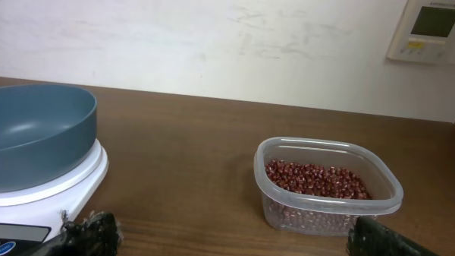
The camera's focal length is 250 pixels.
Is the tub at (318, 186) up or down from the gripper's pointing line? You'd move down.
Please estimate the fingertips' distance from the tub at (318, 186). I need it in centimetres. About 23.8 cm from the tub at (318, 186).
